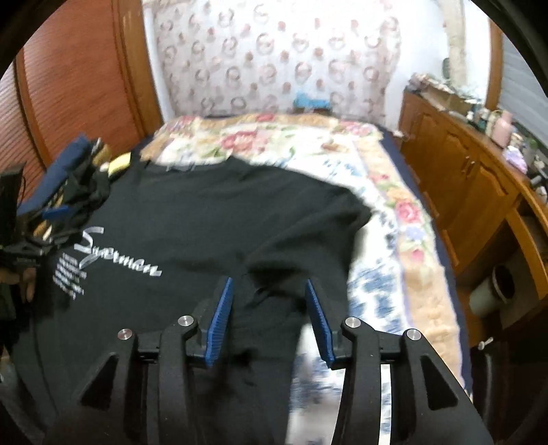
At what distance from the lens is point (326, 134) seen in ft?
3.419

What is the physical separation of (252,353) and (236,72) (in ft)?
6.879

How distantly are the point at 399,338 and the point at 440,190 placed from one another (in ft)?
4.870

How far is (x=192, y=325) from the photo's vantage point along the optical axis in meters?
0.073

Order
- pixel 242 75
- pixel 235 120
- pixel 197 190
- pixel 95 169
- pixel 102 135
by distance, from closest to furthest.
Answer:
pixel 197 190, pixel 95 169, pixel 102 135, pixel 235 120, pixel 242 75

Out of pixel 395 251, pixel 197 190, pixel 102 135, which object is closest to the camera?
pixel 197 190

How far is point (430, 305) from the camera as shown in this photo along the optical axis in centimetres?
38.1

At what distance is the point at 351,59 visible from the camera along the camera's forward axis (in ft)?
4.199

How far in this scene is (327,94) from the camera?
158.5 cm

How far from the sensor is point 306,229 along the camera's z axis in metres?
0.198

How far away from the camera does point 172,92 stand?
1.740 meters

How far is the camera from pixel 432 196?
1146 mm

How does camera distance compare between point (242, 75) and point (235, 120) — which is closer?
point (235, 120)

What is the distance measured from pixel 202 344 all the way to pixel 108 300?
0.189 meters

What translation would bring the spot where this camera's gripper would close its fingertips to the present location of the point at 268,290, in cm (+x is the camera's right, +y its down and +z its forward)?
(-0.1, 1.6, 4.1)

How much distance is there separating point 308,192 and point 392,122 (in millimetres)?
2046

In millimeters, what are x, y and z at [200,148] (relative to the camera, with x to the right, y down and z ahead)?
(-350, -404, 1007)

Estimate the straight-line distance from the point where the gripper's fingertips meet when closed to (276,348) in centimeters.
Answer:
5.1

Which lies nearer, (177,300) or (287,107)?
(177,300)

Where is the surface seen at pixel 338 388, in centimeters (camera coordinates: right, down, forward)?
(5.4, 12.3, 12.0)

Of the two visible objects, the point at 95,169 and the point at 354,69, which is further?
the point at 354,69

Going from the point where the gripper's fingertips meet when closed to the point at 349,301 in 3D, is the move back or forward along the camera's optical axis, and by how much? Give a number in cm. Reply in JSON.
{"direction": "forward", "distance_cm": 3.9}

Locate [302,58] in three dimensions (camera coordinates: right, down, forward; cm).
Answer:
(30.0, -146.1, 139.4)

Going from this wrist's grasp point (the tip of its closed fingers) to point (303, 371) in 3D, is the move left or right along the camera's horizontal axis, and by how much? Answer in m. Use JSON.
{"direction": "right", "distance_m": 0.026}

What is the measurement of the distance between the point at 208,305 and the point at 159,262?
0.150 meters

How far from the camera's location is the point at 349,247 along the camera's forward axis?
0.200m

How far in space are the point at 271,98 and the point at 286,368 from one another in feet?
6.753
